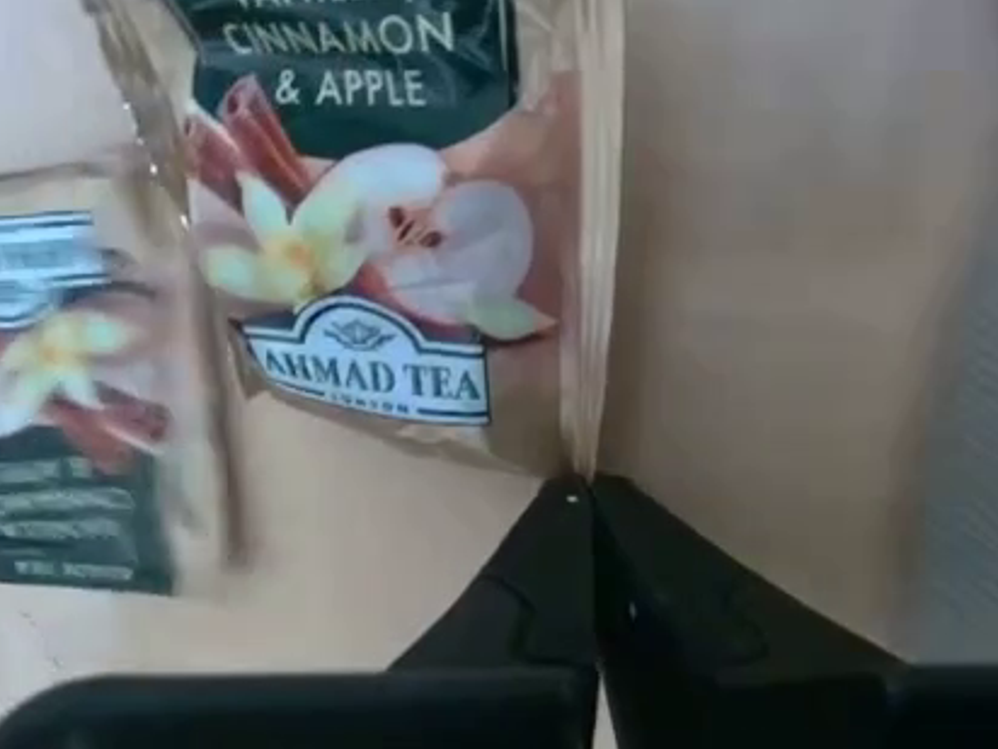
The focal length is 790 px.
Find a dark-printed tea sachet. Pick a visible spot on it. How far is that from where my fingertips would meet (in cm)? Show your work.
Where the fingertips would meet: at (578, 496), depth ≈ 11.0 cm
Dark-printed tea sachet: at (54, 326), depth ≈ 12.1 cm
Ahead = object depth - fingertip depth = 12.1 - 11.0 = 1.1 cm
Right of the fingertips ≈ -8.0 cm
Down from the fingertips ≈ -2.4 cm
Distance = sqrt(ahead^2 + right^2 + down^2) = sqrt(1.1^2 + (-8.0)^2 + (-2.4)^2) = 8.4 cm
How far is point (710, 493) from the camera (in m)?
0.095
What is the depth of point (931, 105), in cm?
7.7
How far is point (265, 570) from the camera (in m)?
0.120
